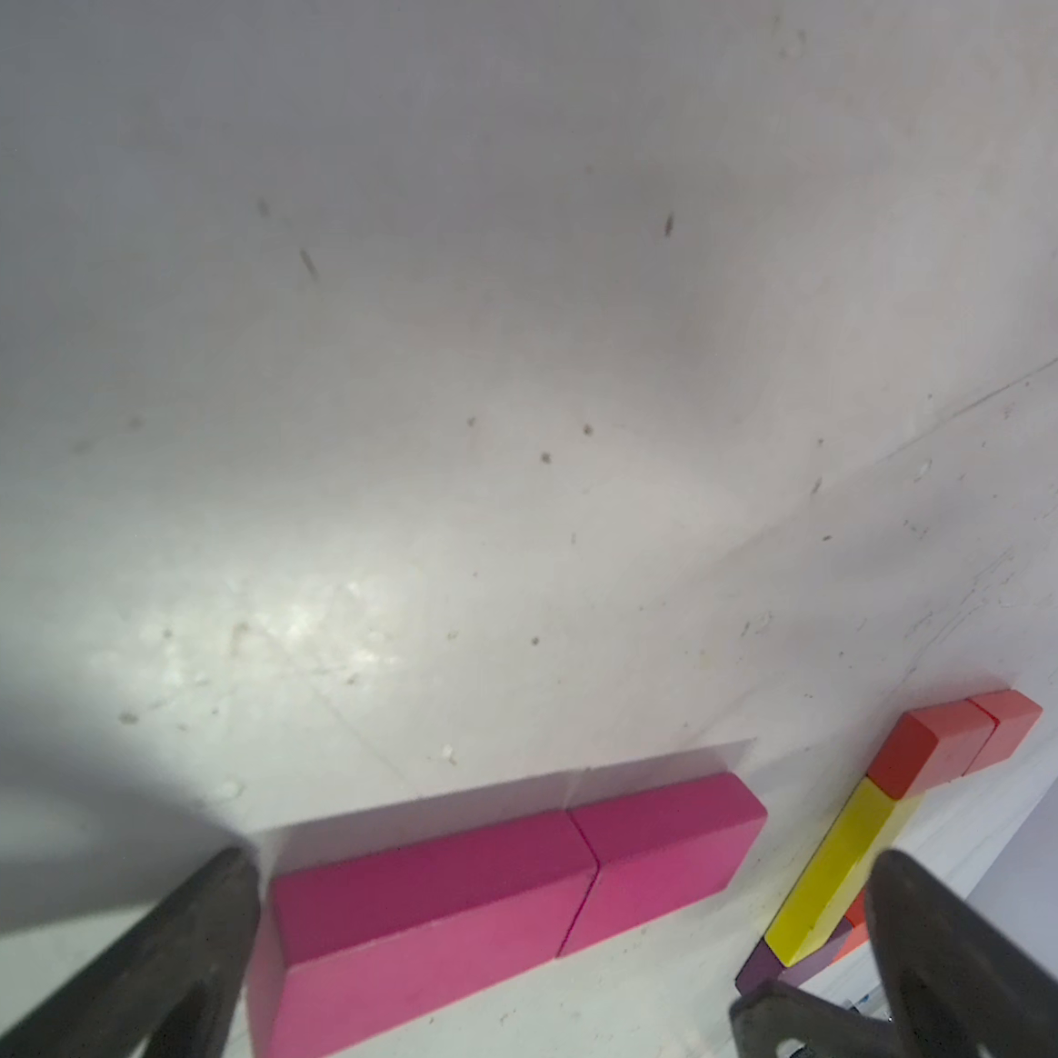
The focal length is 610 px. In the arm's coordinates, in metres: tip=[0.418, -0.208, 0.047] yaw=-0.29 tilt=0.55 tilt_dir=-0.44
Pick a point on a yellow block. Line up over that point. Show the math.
Yellow block: at (864, 831)
Going straight down, the gripper lands at: (496, 759)
Offset right in the picture ≈ 0.149 m
Offset up in the picture ≈ -0.127 m
Picture right, in the arm's axes = (cos(yaw), sin(yaw)) = (cos(-0.29), sin(-0.29)) = (0.958, -0.286)
Picture up, in the arm's axes = (-sin(yaw), cos(yaw)) = (0.286, 0.958)
Move = offset right * picture right + offset up * picture up = 0.149 * (0.958, -0.286) + (-0.127) * (0.286, 0.958) = (0.106, -0.164) m
New position = tip + move = (0.418, -0.208) + (0.106, -0.164) = (0.524, -0.372) m
Length of the move = sqrt(0.106^2 + (-0.164)^2) = 0.195 m
Lined up to begin with (within 0.02 m)? 0.195 >= 0.02, so no
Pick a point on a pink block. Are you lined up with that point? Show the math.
Pink block: at (670, 838)
Going straight down, the gripper lands at: (496, 759)
Offset right in the picture ≈ 0.037 m
Offset up in the picture ≈ -0.037 m
Picture right, in the arm's axes = (cos(yaw), sin(yaw)) = (cos(-0.29), sin(-0.29)) = (0.958, -0.286)
Picture up, in the arm's axes = (-sin(yaw), cos(yaw)) = (0.286, 0.958)
Move = offset right * picture right + offset up * picture up = 0.037 * (0.958, -0.286) + (-0.037) * (0.286, 0.958) = (0.025, -0.046) m
New position = tip + move = (0.418, -0.208) + (0.025, -0.046) = (0.443, -0.254) m
Length of the move = sqrt(0.025^2 + (-0.046)^2) = 0.052 m
Lined up (within 0.02 m)? 0.052 >= 0.02, so no
